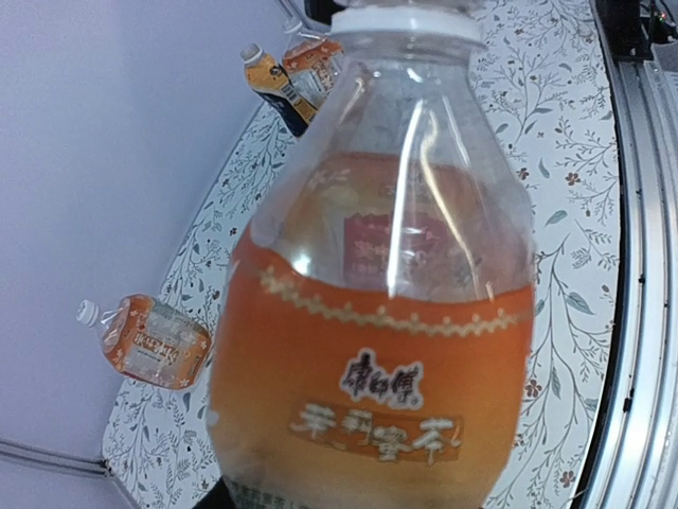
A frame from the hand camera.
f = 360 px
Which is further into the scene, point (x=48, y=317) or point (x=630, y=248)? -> point (x=48, y=317)
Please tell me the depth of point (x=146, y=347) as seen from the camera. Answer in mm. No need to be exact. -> 432 mm
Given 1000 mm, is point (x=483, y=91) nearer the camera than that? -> yep
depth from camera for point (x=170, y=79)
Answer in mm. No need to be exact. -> 624 mm
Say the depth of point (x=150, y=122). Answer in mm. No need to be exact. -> 609 mm
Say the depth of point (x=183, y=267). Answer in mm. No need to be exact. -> 635 mm
